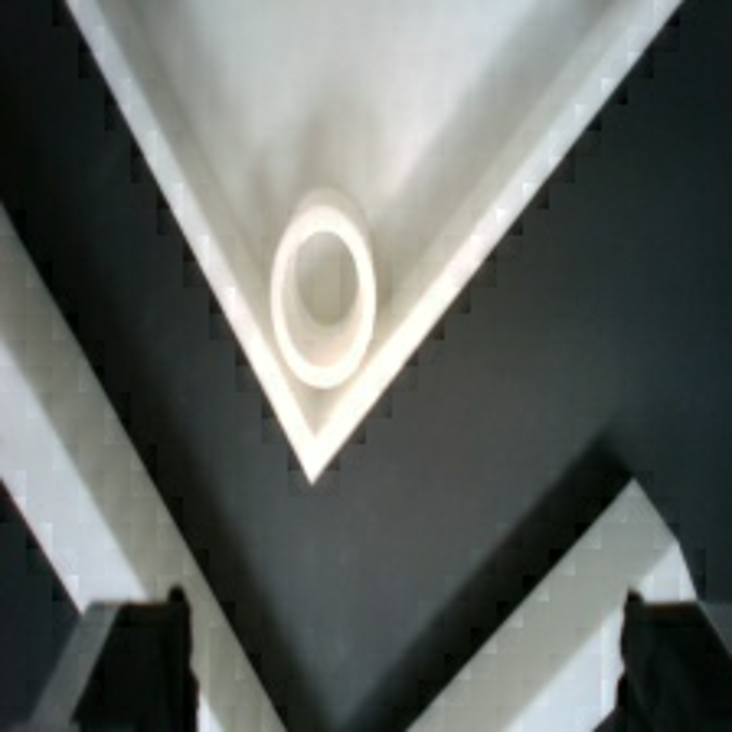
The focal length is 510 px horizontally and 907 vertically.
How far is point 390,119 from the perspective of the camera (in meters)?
0.173

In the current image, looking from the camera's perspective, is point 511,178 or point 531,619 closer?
point 511,178

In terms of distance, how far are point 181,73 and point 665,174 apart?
0.544 feet

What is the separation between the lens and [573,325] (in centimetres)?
18.9

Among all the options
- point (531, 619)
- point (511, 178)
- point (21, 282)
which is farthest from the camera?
point (531, 619)

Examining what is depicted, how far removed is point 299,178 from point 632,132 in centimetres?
11.5

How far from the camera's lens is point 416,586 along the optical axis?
8.10 inches

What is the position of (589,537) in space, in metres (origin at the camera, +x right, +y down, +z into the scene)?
(0.083, 0.038, 0.196)

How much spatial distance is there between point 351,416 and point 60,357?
3.94 inches

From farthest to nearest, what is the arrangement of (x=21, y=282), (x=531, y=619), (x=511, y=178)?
(x=531, y=619) → (x=21, y=282) → (x=511, y=178)

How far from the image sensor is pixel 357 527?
0.658 feet

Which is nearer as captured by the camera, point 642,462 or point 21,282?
point 21,282

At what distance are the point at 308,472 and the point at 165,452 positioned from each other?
0.063 meters

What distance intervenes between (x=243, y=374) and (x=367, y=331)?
0.182 feet

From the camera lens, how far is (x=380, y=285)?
183 millimetres

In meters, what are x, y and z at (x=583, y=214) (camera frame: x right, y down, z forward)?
(0.075, -0.029, 0.183)

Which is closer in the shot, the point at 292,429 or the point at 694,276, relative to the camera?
the point at 292,429

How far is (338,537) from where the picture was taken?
0.659ft

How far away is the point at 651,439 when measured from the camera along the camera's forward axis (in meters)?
0.198

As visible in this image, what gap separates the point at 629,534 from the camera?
18.7 cm

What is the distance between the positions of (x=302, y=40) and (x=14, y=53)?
3.68 inches

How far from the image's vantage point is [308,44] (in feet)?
0.553

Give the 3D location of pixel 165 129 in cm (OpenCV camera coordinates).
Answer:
(-6.0, -3.8, 15.0)
